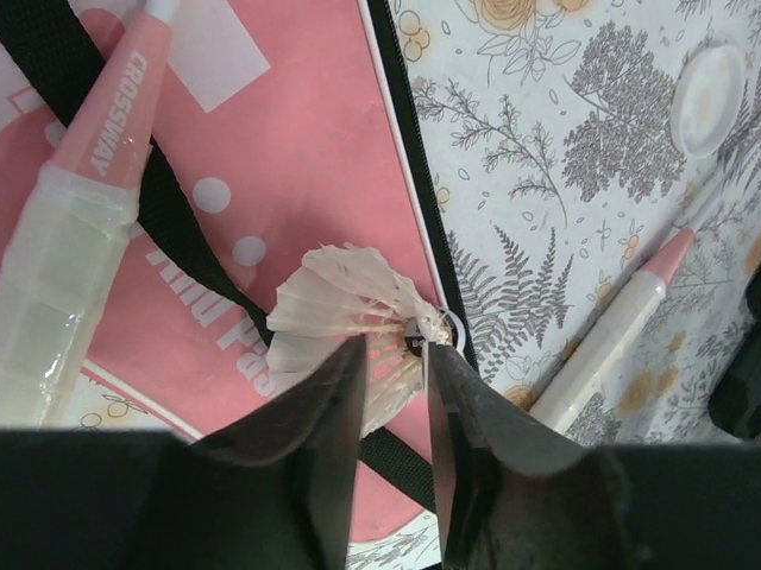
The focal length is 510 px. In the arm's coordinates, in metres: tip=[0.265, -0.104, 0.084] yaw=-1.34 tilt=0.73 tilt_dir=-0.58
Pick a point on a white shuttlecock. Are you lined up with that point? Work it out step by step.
White shuttlecock: at (344, 297)
Where the gripper would land if it went straight down: (357, 323)
Error right in the image: about -0.003 m
Error up in the image: about 0.009 m
Image right, in the arm's axes = (cos(yaw), sin(yaw)) = (cos(-1.34), sin(-1.34)) = (0.229, -0.973)
Image up, in the arm's axes = (-sin(yaw), cos(yaw)) = (0.973, 0.229)
Move = error right * image right + error up * image up = -0.003 * (0.229, -0.973) + 0.009 * (0.973, 0.229) = (0.008, 0.005) m
Target = tip + move = (0.265, -0.104) + (0.008, 0.005) = (0.273, -0.099) m
Length of the move = sqrt(0.008^2 + 0.005^2) = 0.009 m
Lined up (within 0.02 m)? 0.009 < 0.02, so yes
